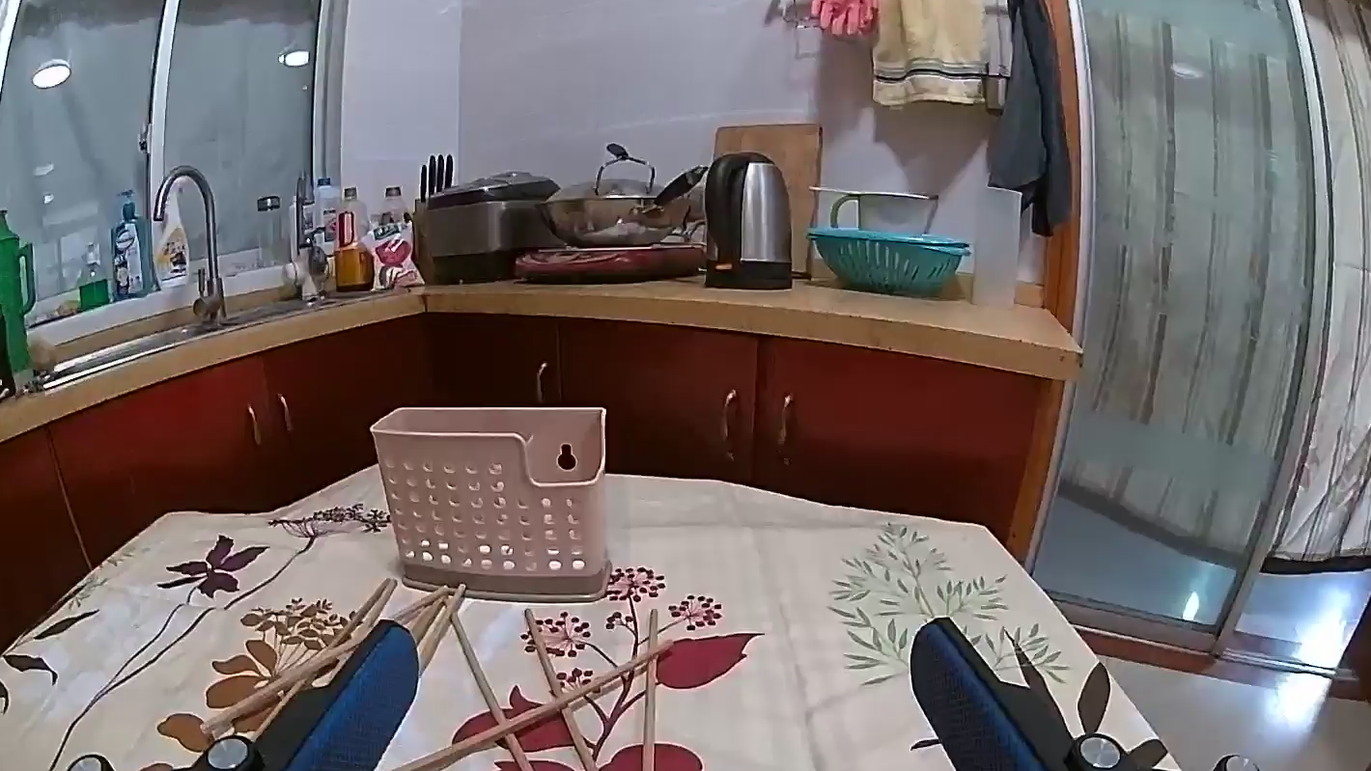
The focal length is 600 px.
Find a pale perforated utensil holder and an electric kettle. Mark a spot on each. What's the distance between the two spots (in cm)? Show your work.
Pale perforated utensil holder: at (495, 496), depth ≈ 44.0 cm
Electric kettle: at (747, 191), depth ≈ 87.1 cm
Gap across the image ≈ 52.1 cm
Depth gap = 87.1 − 44.0 = 43.1 cm
Total distance = √(gap across the image² + depth gap²) = √(52.1² + 43.1²) = 67.6 cm
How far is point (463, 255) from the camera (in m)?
1.188
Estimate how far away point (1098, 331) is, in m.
1.142
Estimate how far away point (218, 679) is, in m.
0.340
